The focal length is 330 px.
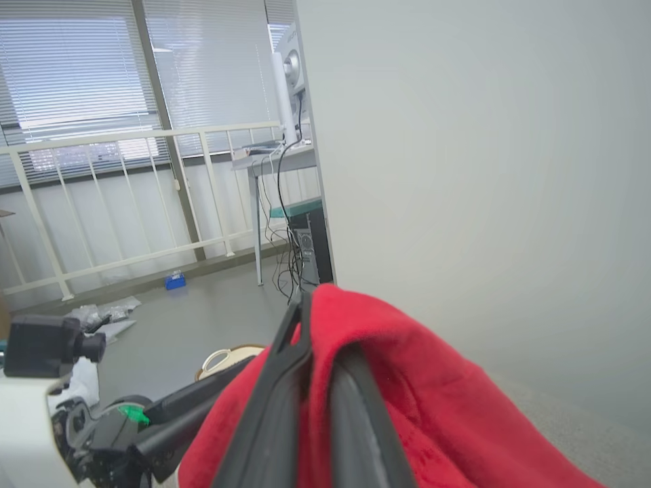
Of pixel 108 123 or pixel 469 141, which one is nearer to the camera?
pixel 469 141

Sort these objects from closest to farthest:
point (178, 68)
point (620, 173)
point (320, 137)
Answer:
point (620, 173) → point (320, 137) → point (178, 68)

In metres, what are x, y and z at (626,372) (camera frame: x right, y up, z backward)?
(0.494, -0.210, -0.534)

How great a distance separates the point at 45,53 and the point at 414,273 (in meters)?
2.327

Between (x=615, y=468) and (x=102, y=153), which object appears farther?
(x=102, y=153)

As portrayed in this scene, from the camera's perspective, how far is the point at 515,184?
0.625 m

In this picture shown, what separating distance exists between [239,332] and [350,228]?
815 mm

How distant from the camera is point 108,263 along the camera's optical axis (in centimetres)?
209.6

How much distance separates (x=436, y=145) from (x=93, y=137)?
207.4cm

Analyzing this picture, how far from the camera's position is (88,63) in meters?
1.932

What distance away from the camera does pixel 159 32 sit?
6.862ft

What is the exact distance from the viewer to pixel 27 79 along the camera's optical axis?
1.800 metres

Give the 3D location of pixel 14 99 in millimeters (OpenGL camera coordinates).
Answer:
(-1709, 802, -1778)

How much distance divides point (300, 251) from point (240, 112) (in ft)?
3.931

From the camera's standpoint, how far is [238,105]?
2.359m

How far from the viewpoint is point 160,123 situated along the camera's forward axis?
214.4 centimetres

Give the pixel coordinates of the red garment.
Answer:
[420,392]

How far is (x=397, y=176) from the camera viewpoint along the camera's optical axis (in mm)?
848
